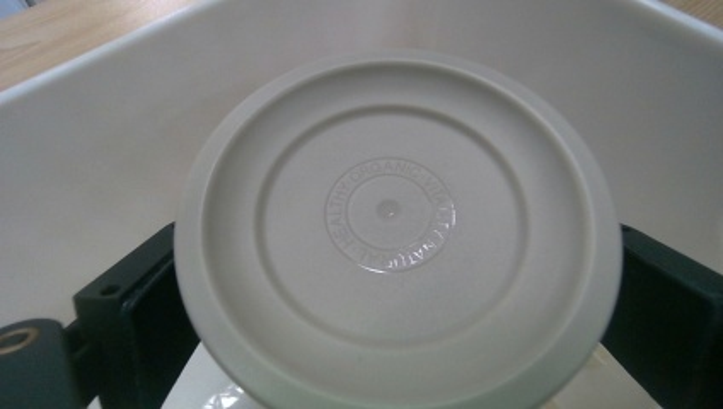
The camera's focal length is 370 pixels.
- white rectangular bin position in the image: (104, 154)
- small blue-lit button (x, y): small blue-lit button not found
